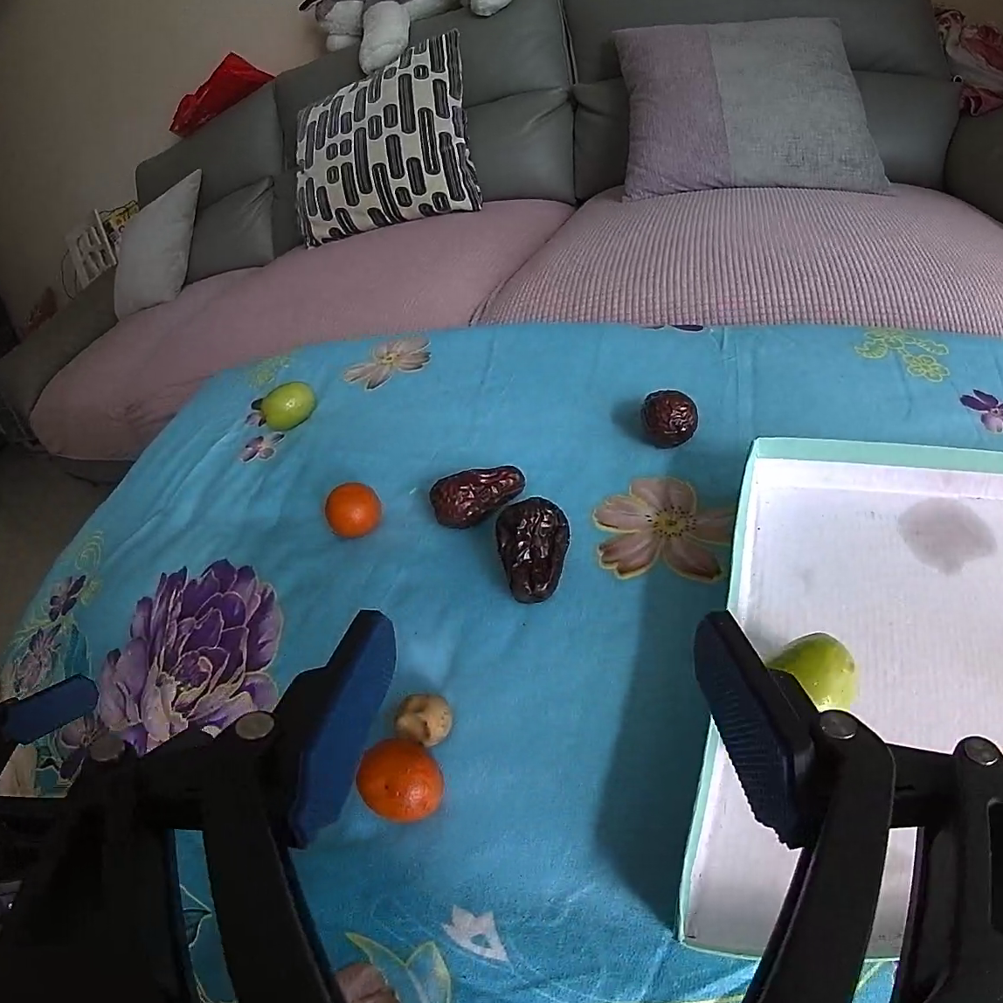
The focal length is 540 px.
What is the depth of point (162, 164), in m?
1.208
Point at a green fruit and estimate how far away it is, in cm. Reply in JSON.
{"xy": [826, 670], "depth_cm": 15.9}
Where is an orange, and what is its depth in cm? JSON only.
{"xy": [399, 776], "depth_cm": 17.9}
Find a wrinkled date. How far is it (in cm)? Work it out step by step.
Location: (530, 532)
Edges: (521, 501), (551, 594)
Span in the image = √((551 - 521)² + (594 - 501)²) = 98 px
True span ≈ 4.8 cm
Distance from the camera = focal length × true span / span in the image = 540 × 4.8 / 98 = 26.4 cm
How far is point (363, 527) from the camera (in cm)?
31.3
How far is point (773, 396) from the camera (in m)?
0.323
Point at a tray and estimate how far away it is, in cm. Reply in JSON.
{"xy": [971, 579], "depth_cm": 19.3}
